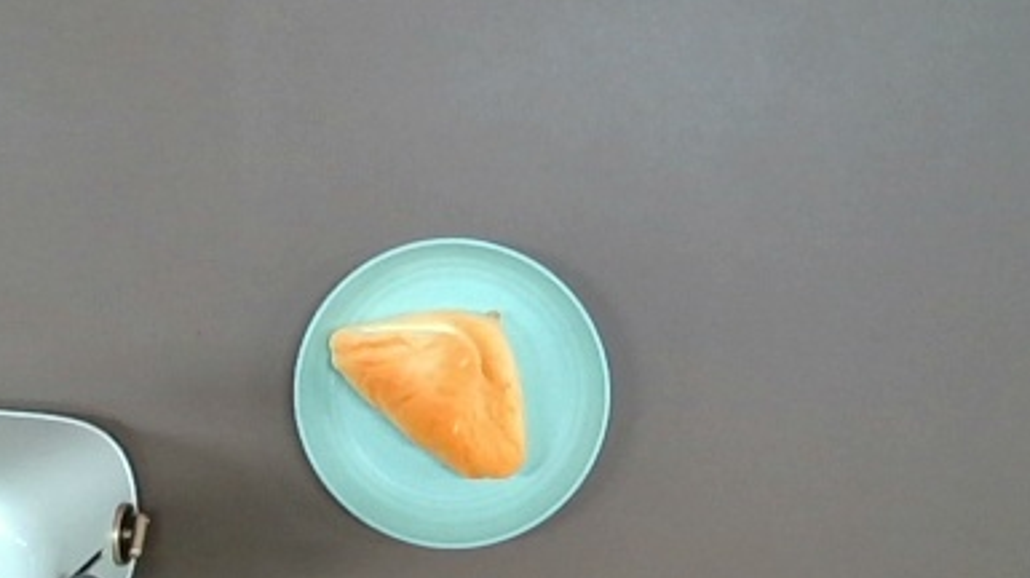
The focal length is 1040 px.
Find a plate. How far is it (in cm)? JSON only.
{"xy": [375, 469], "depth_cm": 67.7}
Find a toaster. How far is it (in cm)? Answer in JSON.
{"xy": [17, 501], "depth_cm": 54.4}
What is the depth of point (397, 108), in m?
0.653
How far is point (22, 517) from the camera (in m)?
0.540
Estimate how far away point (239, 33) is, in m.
0.647
